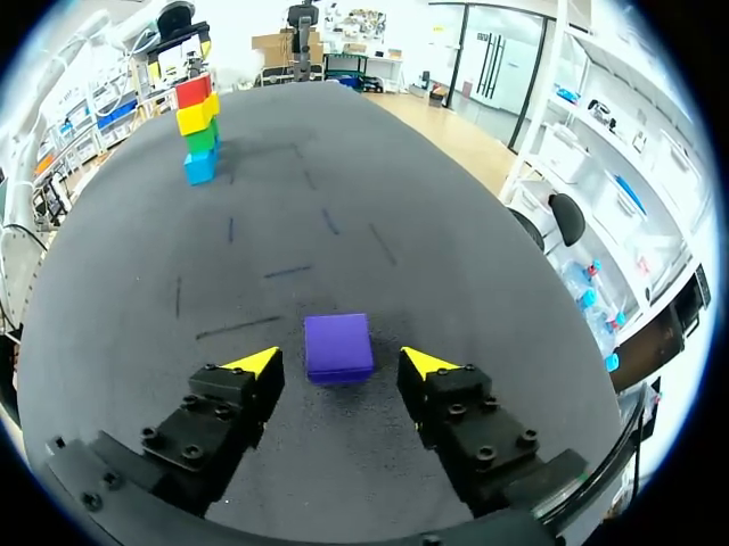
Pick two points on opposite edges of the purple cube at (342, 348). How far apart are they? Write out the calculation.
Real size ≈ 3.0 cm
Opposite edges: (306, 350), (371, 347)
Size in pixels = √((371 - 306)² + (350 - 347)²) = 65 px
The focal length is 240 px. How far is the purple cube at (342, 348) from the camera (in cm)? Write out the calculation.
Distance from the camera = focal length · real size / size in pixels = 240 · 3.0 / 65 = 11.1 cm
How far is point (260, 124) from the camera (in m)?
0.34
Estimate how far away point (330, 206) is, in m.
0.21
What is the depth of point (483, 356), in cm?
13.4
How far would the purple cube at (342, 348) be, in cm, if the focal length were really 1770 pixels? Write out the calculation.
Distance from the camera = focal length · real size / size in pixels = 1770 · 3.0 / 65 = 81.7 cm
